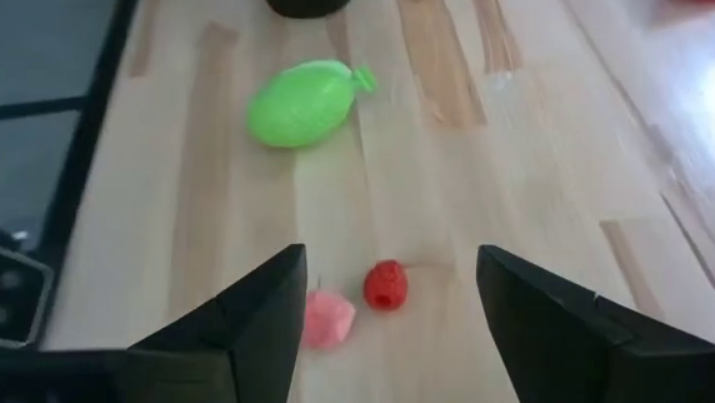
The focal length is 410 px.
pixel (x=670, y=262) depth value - 221 mm
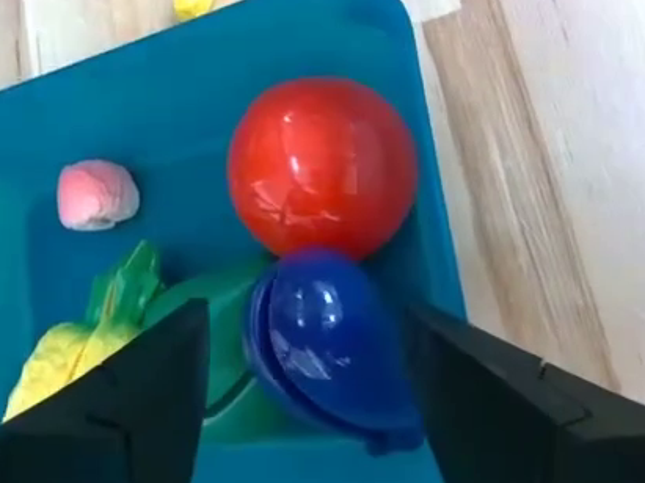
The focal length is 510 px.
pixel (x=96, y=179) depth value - 179 mm
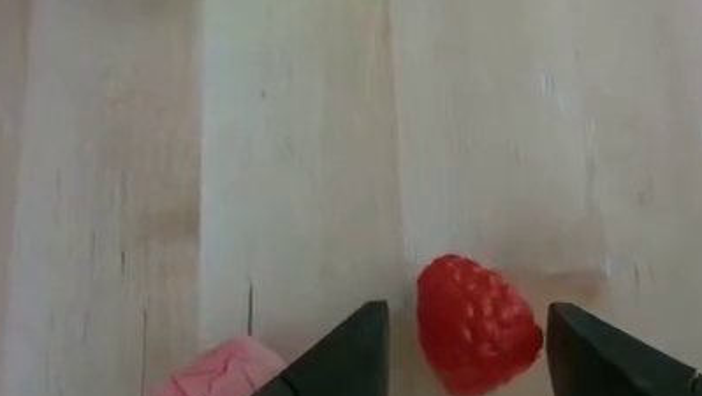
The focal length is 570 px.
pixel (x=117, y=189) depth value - 140 mm
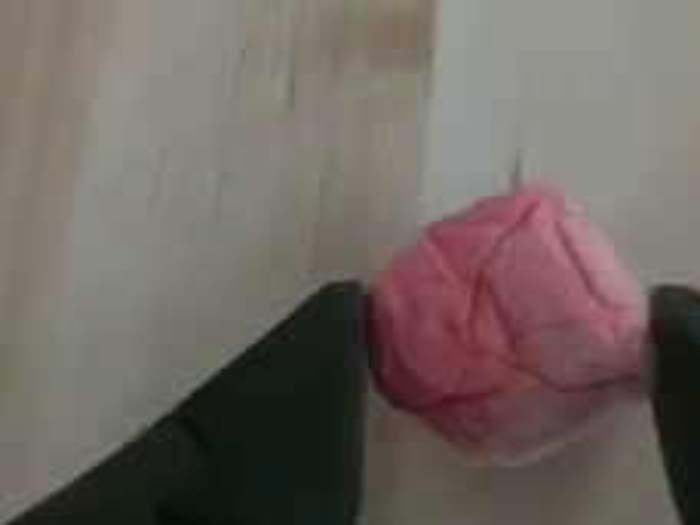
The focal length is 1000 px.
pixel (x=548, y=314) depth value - 97 mm
